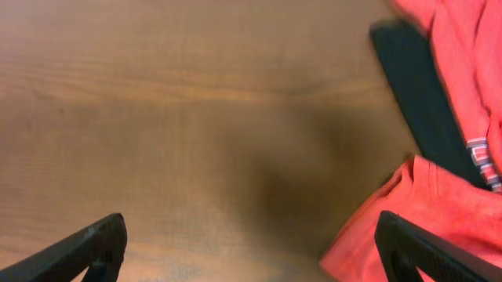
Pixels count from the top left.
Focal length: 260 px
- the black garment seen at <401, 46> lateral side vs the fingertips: right
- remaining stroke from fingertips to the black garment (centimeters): 28.5
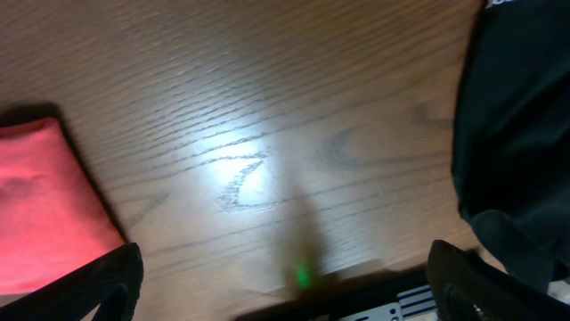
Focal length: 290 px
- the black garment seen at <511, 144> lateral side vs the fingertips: right
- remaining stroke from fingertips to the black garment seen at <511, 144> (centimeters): 13.2
